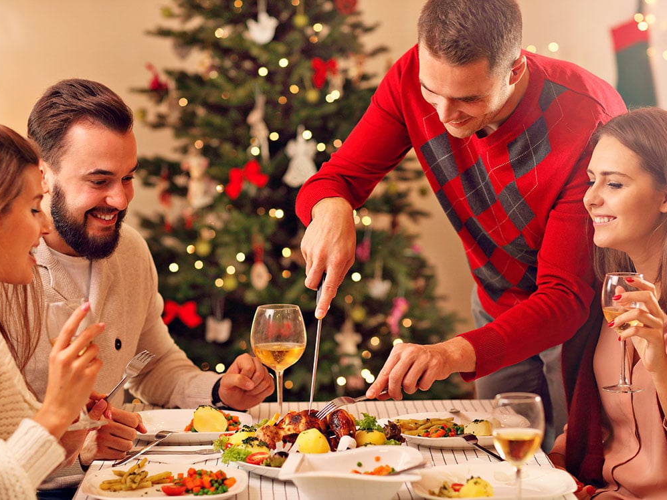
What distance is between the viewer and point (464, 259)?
5.17m

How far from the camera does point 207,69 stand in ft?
12.9

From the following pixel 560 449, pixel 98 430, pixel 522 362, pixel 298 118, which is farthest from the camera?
pixel 298 118

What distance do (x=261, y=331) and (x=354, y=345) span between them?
7.44 feet

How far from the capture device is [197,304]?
3.93 meters

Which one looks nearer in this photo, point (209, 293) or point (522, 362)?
point (522, 362)

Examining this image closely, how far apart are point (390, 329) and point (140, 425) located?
238 centimetres

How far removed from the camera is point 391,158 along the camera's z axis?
2.38m

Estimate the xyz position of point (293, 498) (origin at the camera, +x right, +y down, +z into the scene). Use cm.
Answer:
(-7, 45, 140)

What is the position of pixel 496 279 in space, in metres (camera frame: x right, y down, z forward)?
(0.50, 0.09, 2.36)

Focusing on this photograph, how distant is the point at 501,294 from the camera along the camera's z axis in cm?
241

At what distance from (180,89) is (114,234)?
1939 mm

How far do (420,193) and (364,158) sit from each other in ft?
6.01

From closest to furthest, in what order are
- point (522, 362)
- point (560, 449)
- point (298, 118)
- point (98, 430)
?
point (98, 430) → point (560, 449) → point (522, 362) → point (298, 118)

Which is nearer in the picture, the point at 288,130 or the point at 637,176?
the point at 637,176

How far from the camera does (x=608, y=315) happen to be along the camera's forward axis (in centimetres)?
173

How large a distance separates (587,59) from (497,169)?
2517 mm

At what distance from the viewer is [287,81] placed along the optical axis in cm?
384

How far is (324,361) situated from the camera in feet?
12.6

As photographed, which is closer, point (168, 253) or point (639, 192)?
point (639, 192)

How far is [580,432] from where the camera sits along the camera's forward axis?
1963 mm

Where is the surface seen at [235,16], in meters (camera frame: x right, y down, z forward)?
(-0.48, -1.16, 3.86)

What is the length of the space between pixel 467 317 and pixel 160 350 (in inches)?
120
